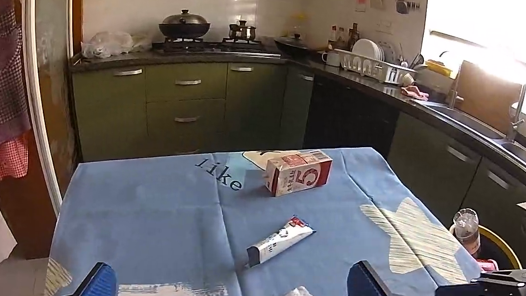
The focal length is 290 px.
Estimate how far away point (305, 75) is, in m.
1.500
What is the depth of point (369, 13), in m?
1.493
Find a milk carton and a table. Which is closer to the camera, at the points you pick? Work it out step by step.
Milk carton: at (298, 172), depth ≈ 45.3 cm
Table: at (147, 207), depth ≈ 40.6 cm
Depths: 40.6 < 45.3
Closer to the camera: table
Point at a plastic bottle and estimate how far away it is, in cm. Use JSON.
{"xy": [466, 226], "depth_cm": 43.0}
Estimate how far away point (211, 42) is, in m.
1.838
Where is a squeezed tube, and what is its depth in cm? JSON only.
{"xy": [280, 241], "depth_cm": 32.9}
